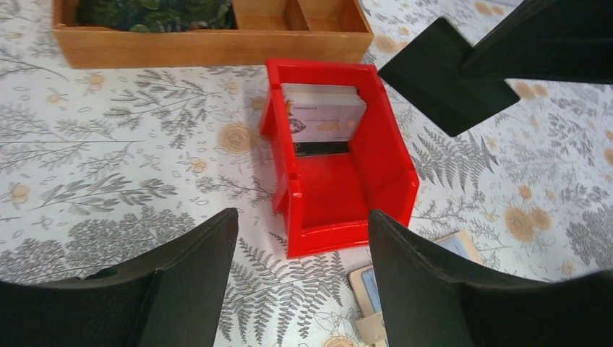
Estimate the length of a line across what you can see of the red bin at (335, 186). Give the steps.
True span ≈ 18.3 cm
Opposite edges: (321, 62), (355, 246)
Apparent span = √((355 − 321)² + (246 − 62)²) = 187 px
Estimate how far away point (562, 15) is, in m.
0.160
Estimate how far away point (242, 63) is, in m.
0.381
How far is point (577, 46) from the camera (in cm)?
16.6
